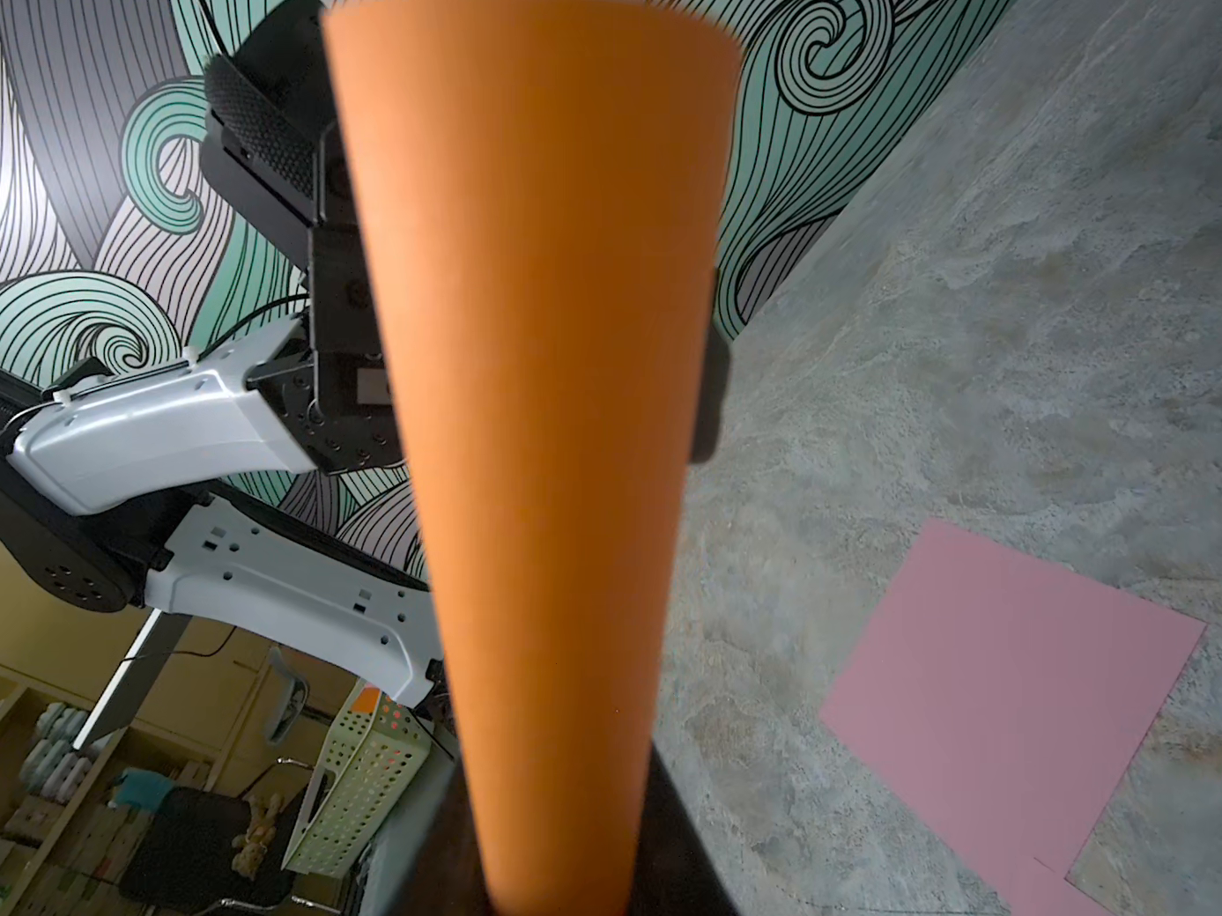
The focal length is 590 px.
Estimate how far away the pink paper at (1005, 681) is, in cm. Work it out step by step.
True size ≈ 11.8 cm
Opposite edges: (925, 823), (1068, 570)
Size in the image = √((1068 − 925)² + (823 − 570)²) = 291 px
Distance = focal length × true size ÷ size in the image = 590 × 11.8 ÷ 291 = 23.9 cm
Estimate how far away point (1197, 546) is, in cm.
22.1
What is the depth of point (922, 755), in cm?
27.0
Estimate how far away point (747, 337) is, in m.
0.589
